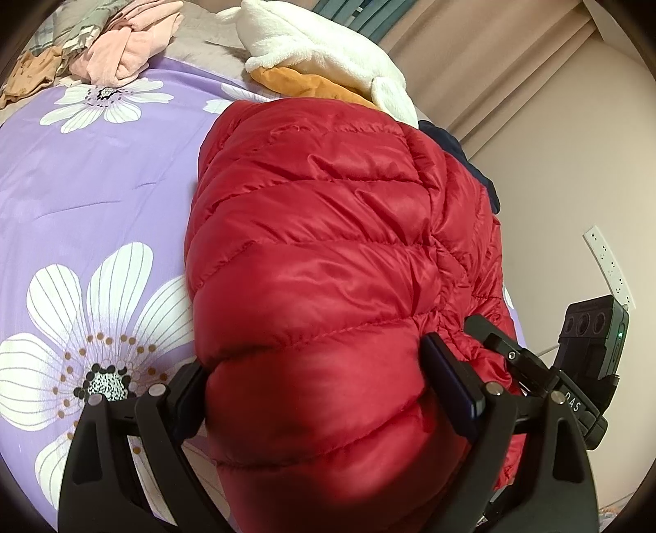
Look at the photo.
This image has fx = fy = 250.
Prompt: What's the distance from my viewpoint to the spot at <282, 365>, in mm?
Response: 72

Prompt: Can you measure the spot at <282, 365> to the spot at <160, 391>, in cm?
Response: 4.8

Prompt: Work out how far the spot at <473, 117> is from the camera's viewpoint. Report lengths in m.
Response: 1.144

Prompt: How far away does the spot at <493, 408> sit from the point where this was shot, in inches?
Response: 2.4

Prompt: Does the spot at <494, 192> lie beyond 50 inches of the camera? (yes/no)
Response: no

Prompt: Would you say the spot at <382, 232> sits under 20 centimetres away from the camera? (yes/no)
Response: yes

